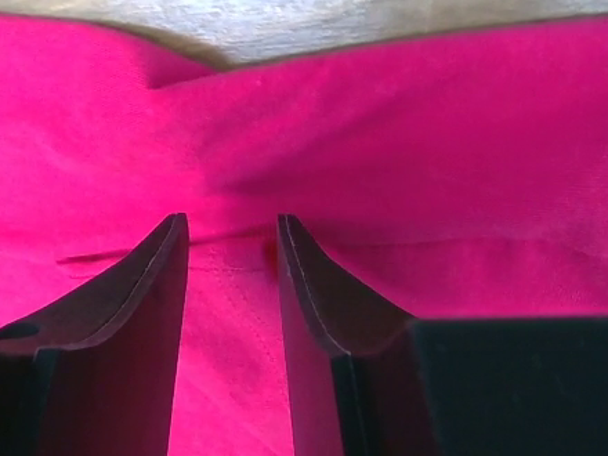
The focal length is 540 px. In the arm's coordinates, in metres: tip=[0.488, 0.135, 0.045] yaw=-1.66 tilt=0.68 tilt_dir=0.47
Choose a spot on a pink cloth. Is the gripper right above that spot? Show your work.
Pink cloth: at (495, 172)
Where the gripper would land: (252, 205)
Error right in the picture ≈ 0.065 m
Error up in the picture ≈ 0.018 m
Picture right, in the arm's axes = (cos(yaw), sin(yaw)) = (cos(-1.66), sin(-1.66)) = (-0.089, -0.996)
Picture up, in the arm's axes = (-sin(yaw), cos(yaw)) = (0.996, -0.089)
Move = error right * picture right + error up * picture up = 0.065 * (-0.089, -0.996) + 0.018 * (0.996, -0.089) = (0.012, -0.066) m
New position = tip + move = (0.488, 0.135) + (0.012, -0.066) = (0.500, 0.069) m
Length of the move = sqrt(0.012^2 + (-0.066)^2) = 0.067 m
Lined up (within 0.02 m)? 0.067 >= 0.02, so no
